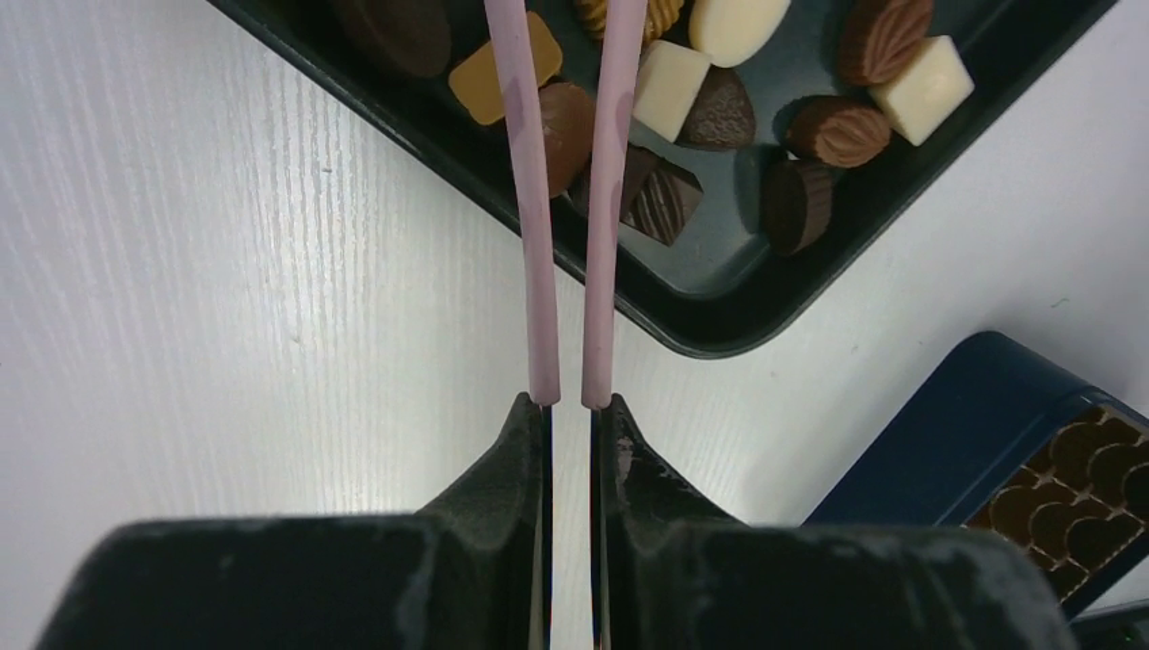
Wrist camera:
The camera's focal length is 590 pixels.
At a constant speed, which of the brown gridded liner or the white square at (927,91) would the camera reach sooner if heading straight for it? Answer: the white square
If the image is split into two equal columns numbered 0 and 1 from the left, which holds the brown gridded liner, column 1 or column 0? Answer: column 1
If an object sitting exactly at the photo's centre swapped places with the white square, which way would the white square move, right or left? Answer: left
